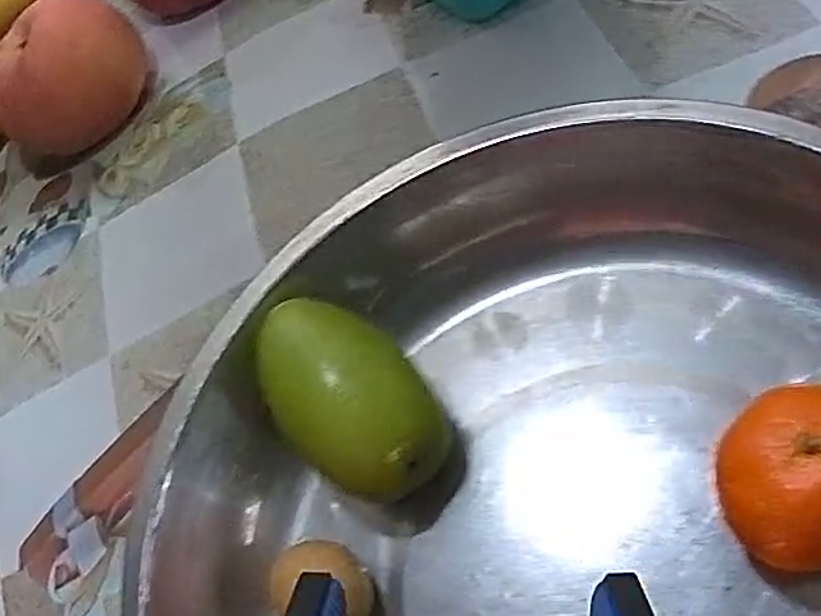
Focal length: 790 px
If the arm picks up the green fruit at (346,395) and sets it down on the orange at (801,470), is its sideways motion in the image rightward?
yes
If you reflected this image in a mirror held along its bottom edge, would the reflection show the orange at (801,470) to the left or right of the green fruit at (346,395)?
right
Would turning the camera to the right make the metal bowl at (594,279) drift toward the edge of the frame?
no
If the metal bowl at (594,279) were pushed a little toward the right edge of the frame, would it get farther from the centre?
yes
